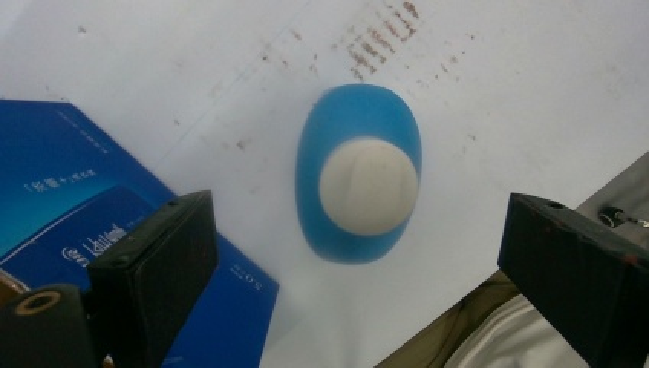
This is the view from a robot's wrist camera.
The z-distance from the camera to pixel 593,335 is 6.6 cm.
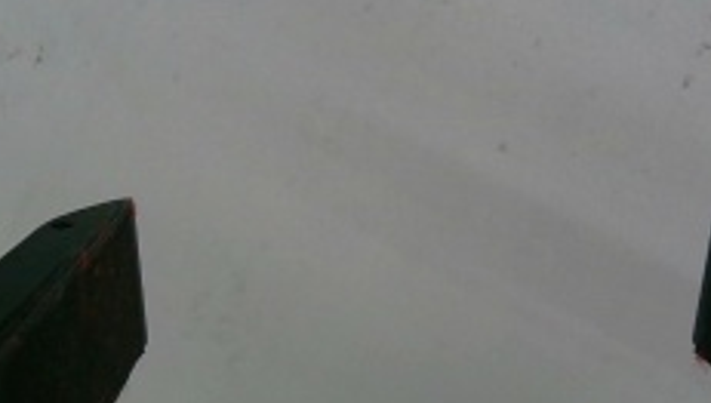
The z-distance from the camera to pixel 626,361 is 21.1 cm.
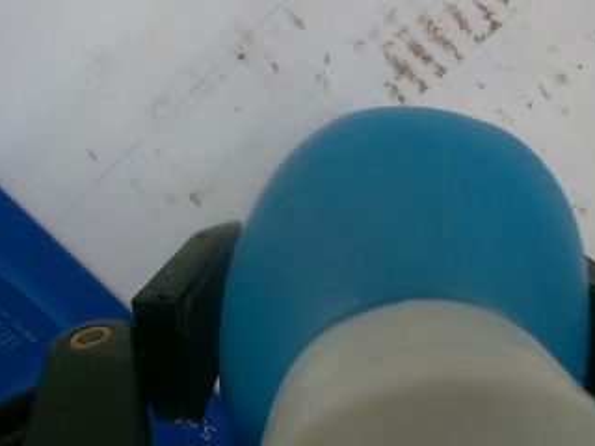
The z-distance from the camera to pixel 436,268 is 6.7 cm.
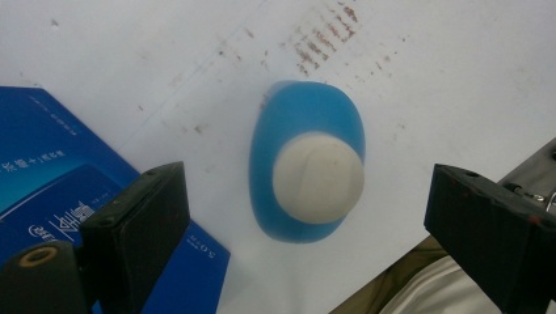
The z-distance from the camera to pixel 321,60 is 28.1 cm.
